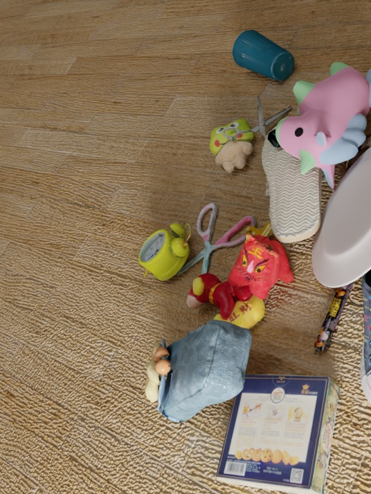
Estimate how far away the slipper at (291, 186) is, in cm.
105.4
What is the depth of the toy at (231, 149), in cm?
119.2
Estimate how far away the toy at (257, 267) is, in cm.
96.8
